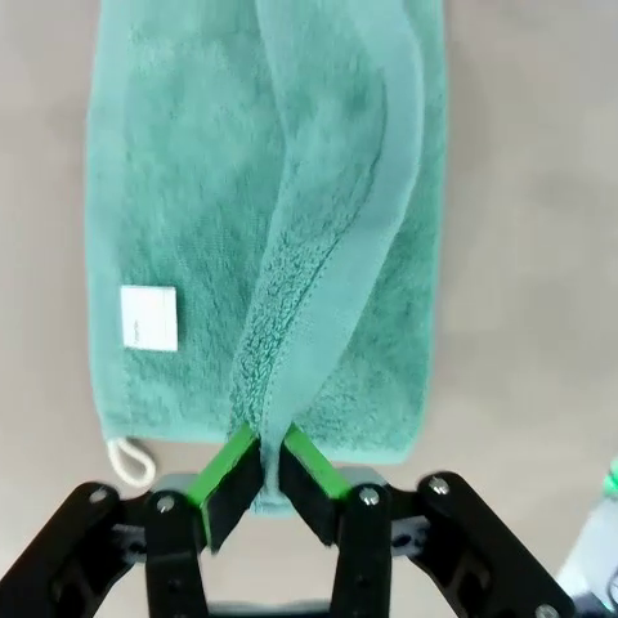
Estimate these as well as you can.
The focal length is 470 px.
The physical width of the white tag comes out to 0.030 m.
